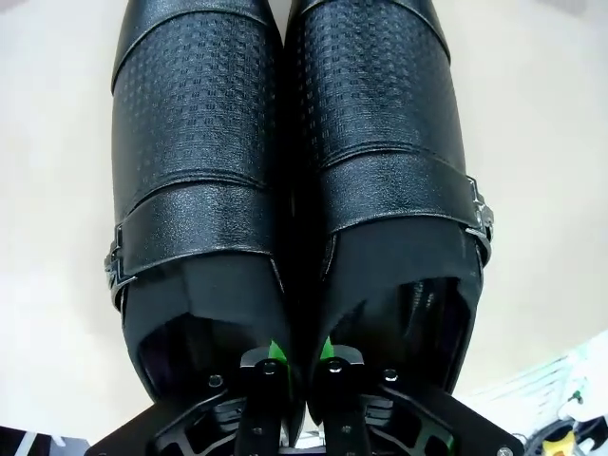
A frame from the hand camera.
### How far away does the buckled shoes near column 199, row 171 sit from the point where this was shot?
approximately 10.1 centimetres

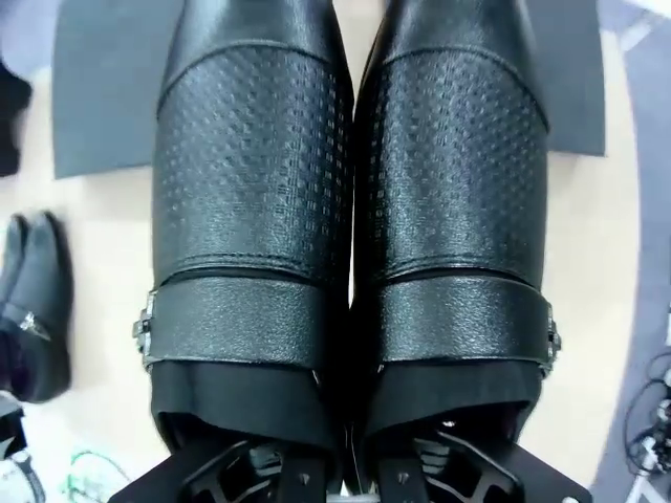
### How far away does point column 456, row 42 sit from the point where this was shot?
approximately 9.8 centimetres

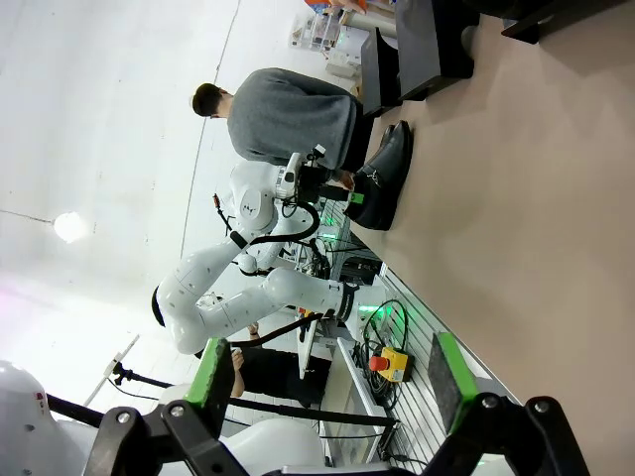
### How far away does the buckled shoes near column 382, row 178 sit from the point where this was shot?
approximately 80.7 centimetres

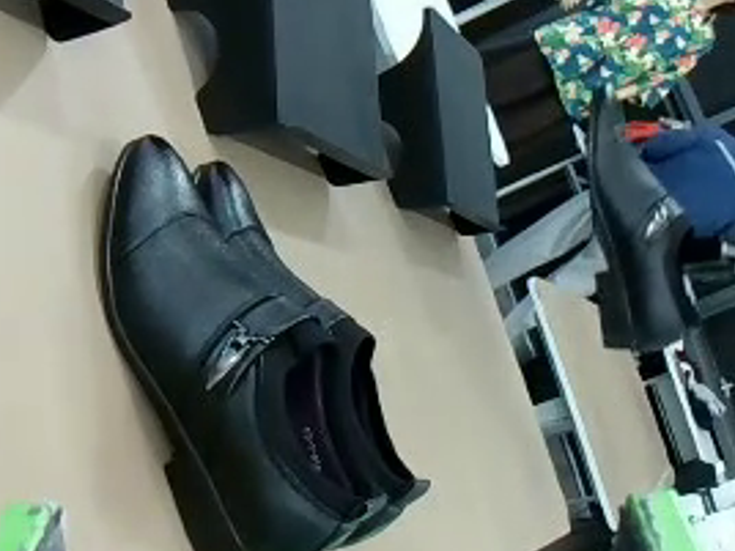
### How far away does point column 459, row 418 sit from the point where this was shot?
approximately 102.7 centimetres

